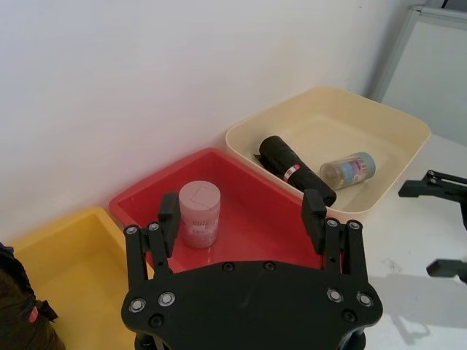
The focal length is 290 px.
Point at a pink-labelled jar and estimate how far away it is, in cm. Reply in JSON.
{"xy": [200, 196], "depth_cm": 34.6}
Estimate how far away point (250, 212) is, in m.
0.43
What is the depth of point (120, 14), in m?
0.27
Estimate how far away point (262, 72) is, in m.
0.48
